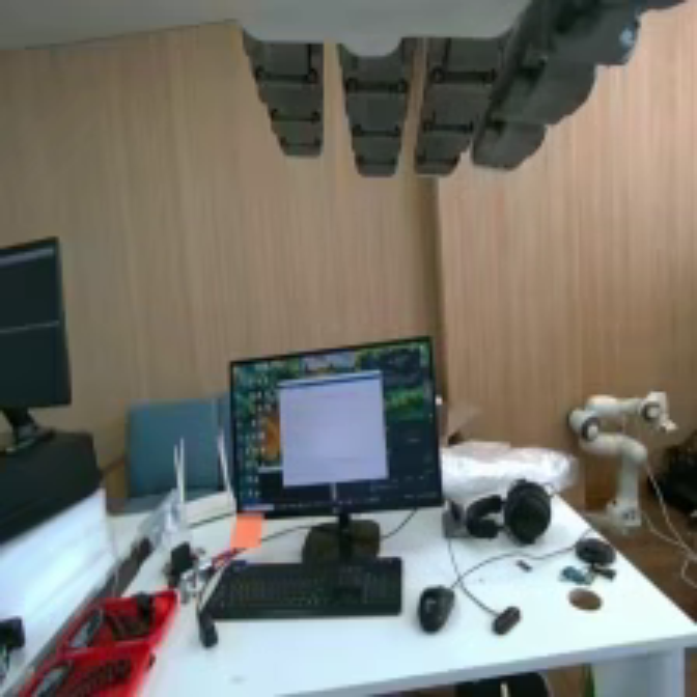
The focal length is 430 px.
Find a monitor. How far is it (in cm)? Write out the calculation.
Position in the image: (337, 430)
Edges: (233, 442), (435, 428)
Size in pixels = sqrt((435 - 233)**2 + (442 - 428)**2) = 202 px
Actual size ~ 53.5 cm
Depth = focal length * actual size / size in pixels = 430 * 53.5 / 202 = 113.9 cm
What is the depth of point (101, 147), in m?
2.794
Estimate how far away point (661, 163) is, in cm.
268.6
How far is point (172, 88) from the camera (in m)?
2.777
